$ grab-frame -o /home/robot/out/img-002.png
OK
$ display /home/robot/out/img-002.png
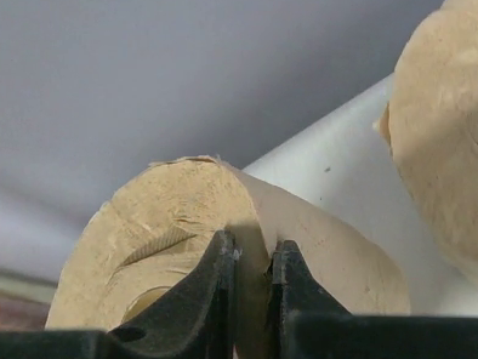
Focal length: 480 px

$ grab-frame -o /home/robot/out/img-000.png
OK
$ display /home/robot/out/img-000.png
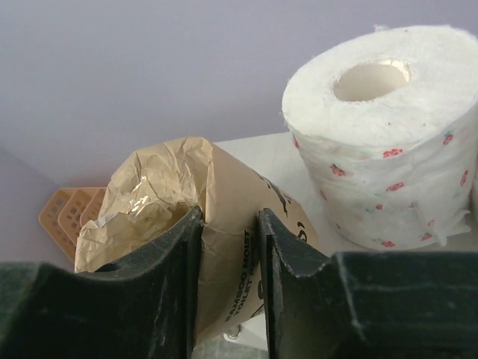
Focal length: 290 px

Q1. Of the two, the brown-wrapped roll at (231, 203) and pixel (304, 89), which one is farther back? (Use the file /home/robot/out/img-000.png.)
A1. pixel (304, 89)

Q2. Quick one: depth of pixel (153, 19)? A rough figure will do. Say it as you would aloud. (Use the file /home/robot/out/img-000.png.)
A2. thirty-two centimetres

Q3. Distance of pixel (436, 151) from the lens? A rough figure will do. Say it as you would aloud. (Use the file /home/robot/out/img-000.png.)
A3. fourteen centimetres

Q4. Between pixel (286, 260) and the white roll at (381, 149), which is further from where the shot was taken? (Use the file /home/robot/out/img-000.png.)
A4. the white roll at (381, 149)

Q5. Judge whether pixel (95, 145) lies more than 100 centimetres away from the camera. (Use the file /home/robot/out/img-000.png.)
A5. no

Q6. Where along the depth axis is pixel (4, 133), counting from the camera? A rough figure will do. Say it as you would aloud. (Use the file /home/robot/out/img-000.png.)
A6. fifty-eight centimetres

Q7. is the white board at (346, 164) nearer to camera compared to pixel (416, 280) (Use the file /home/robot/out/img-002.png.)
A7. no

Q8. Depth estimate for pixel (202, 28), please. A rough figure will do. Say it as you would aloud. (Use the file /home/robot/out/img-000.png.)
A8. thirty-two centimetres

